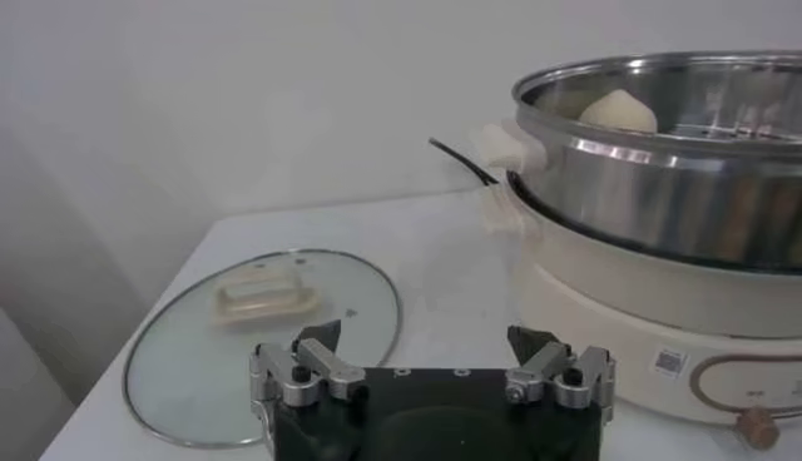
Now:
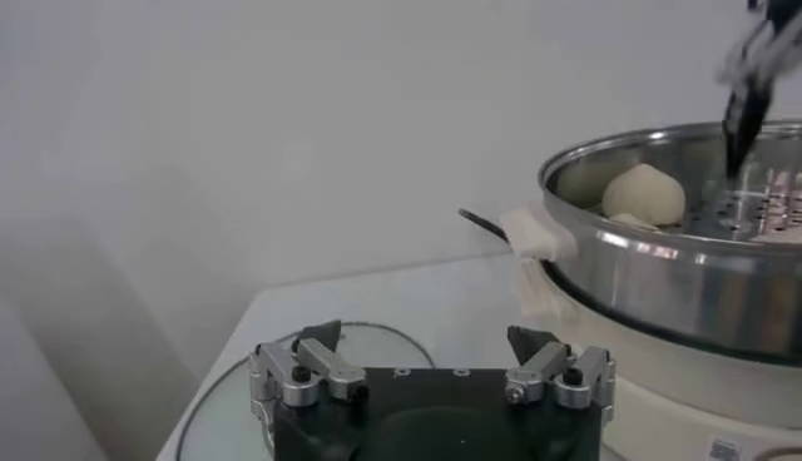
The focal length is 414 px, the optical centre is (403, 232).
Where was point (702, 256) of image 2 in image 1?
[674, 158]
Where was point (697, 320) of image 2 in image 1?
[662, 228]
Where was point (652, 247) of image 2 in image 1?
[625, 151]
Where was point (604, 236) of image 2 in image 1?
[576, 143]
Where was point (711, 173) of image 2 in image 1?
[685, 107]
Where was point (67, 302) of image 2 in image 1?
[1, 224]
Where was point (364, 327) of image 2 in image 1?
[324, 254]
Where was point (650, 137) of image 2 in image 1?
[629, 65]
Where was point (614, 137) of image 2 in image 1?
[593, 62]
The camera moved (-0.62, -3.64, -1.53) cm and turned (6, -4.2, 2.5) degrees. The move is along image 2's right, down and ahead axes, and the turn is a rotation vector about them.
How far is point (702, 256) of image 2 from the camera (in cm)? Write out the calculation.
Match in image 1: (674, 158)
Lens distortion: small
Corrected for the turn = (674, 158) rotated by (-6, 4.2, -2.5) degrees = (712, 187)
Shift in y = 187 - 256 = -69 px
Pixels from centre = 187 - 232 = -45 px
Depth = (focal length * move down - pixels from centre * move ahead) / shift = (414 * (-3.64) - (-45) * (-1.53)) / (-69) = (-1506.96 - 68.85) / (-69) = -1575.81 / (-69) = 22.8 cm
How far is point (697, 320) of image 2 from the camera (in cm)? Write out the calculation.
Match in image 1: (662, 228)
Lens distortion: small
Corrected for the turn = (662, 228) rotated by (-6, 4.2, -2.5) degrees = (708, 260)
Shift in y = 260 - 320 = -60 px
Pixels from centre = 260 - 232 = 28 px
Depth = (focal length * move down - pixels from centre * move ahead) / shift = (414 * (-3.64) - 28 * (-1.53)) / (-60) = (-1506.96 - (-42.84)) / (-60) = -1464.12 / (-60) = 24.4 cm
